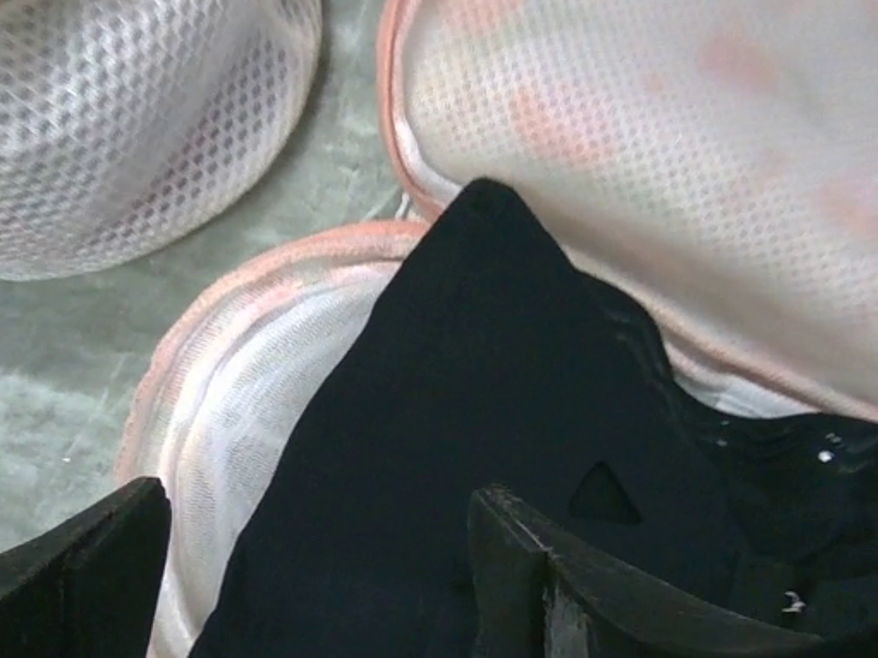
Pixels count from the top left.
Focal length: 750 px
[INFO] the laundry bag at (26, 136) distance from fingertips: 104 mm
